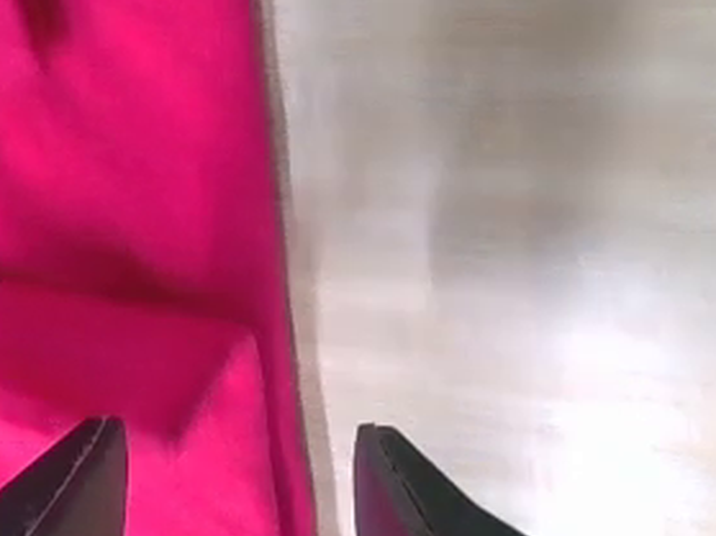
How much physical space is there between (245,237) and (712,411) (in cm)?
8.2

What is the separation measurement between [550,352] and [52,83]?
96 mm

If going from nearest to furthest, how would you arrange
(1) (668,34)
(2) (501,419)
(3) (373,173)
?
(1) (668,34), (3) (373,173), (2) (501,419)

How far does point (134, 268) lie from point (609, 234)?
3.33 inches

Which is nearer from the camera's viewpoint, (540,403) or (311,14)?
(311,14)

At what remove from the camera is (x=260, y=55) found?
0.16 metres

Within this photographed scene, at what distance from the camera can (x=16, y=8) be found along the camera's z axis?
160 millimetres

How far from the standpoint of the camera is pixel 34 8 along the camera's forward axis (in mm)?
162

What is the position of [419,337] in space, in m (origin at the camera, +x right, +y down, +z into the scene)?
(0.011, 0.012, 0.178)

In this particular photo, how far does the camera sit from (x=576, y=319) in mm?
166

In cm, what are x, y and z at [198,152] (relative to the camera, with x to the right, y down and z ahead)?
(-2.7, -1.9, 16.8)

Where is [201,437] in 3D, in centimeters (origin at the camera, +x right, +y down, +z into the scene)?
(-3.0, 3.2, 19.0)

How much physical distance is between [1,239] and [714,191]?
12.7cm

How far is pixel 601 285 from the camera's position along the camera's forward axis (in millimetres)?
161

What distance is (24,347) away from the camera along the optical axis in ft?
0.57

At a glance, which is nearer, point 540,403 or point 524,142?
point 524,142

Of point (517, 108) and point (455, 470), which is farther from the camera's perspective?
point (455, 470)

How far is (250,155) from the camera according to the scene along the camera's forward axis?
165mm

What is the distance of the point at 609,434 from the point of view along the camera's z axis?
0.18 meters

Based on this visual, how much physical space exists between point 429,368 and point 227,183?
49 mm

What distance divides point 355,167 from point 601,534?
3.37 inches

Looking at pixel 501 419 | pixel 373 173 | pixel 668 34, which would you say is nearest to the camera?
pixel 668 34

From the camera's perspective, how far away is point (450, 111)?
15.2 centimetres
